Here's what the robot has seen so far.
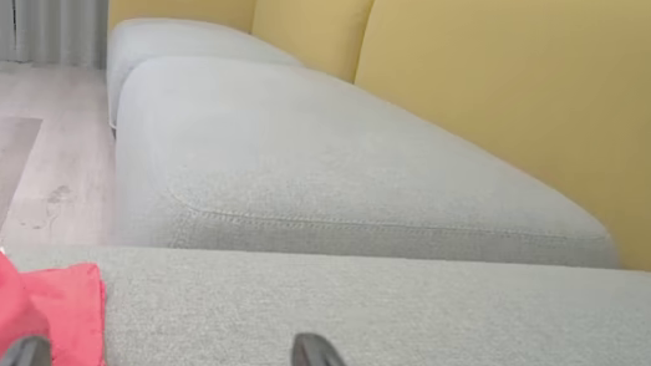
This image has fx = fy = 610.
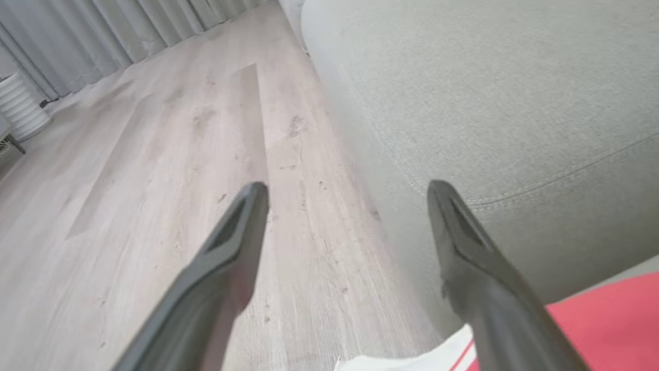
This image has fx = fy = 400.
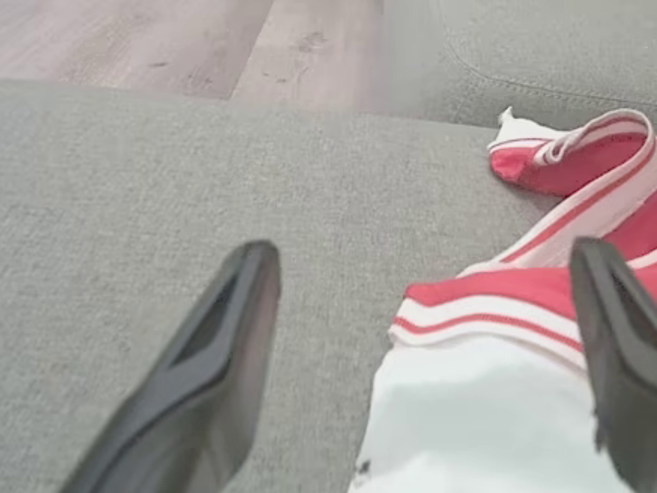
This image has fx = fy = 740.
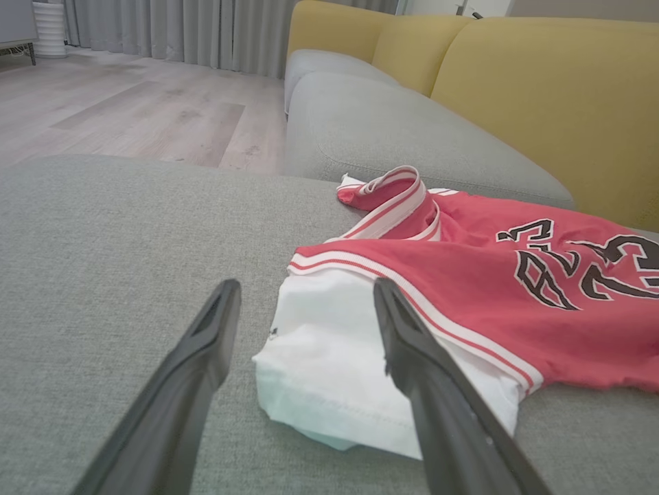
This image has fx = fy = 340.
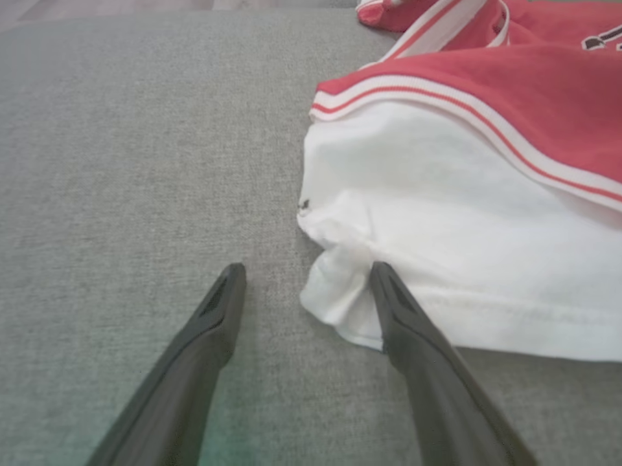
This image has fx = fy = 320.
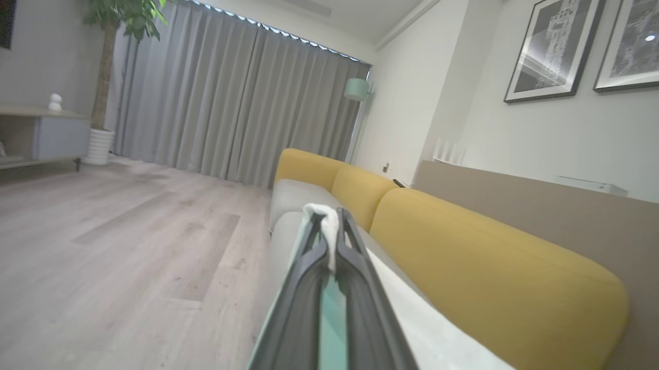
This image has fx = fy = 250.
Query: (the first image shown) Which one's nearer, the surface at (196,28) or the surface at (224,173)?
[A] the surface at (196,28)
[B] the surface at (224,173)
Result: B
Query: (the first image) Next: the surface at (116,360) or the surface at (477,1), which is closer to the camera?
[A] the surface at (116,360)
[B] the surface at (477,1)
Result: A
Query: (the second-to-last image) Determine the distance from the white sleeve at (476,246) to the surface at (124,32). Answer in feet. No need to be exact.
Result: 1 foot
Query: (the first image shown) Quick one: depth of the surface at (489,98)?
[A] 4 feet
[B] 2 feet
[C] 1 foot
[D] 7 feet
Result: A
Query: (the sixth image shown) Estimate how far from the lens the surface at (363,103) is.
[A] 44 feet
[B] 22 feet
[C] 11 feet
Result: C
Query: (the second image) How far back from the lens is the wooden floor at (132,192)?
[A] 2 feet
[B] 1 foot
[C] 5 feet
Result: C
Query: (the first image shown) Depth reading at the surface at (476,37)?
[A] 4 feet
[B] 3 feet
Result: A
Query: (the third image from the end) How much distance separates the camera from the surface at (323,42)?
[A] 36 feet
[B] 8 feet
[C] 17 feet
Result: B
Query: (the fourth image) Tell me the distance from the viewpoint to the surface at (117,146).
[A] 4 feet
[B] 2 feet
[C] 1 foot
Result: A
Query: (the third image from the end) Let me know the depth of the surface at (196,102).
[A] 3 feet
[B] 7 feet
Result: B
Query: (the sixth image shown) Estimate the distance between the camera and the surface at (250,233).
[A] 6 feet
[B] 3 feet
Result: A
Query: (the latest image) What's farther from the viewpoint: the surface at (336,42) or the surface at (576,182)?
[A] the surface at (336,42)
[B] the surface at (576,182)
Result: A
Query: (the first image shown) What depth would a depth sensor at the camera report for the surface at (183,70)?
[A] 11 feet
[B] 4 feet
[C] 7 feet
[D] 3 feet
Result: B
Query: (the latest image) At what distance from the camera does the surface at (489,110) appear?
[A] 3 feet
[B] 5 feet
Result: B
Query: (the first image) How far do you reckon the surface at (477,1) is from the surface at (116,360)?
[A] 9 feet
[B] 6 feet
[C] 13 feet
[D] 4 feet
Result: D
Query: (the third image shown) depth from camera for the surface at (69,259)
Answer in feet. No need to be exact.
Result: 1 foot
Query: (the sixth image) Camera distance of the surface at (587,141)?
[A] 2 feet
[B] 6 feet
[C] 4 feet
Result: C
